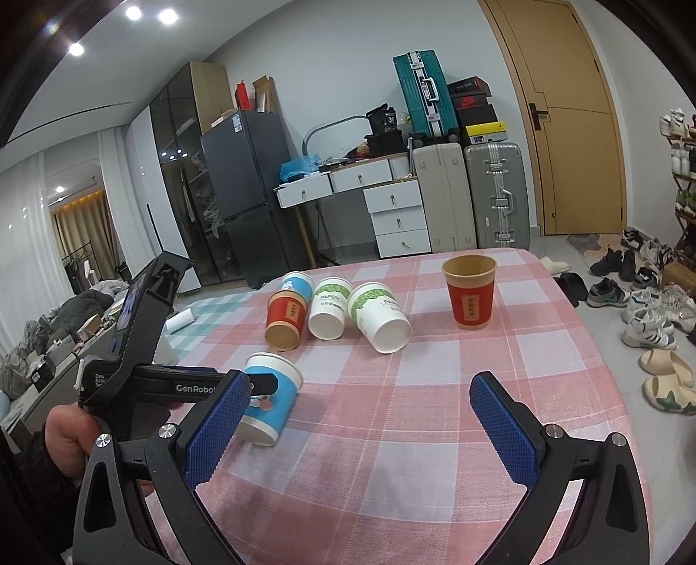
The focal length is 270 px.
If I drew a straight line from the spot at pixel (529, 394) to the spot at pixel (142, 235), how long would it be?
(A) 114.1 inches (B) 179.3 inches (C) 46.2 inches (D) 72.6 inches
B
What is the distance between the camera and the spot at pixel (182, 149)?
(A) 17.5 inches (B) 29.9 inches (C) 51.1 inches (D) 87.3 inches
D
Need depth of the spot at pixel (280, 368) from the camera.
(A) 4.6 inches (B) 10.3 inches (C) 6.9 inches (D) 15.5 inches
B
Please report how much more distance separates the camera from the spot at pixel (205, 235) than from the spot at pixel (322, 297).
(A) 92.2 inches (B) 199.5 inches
A
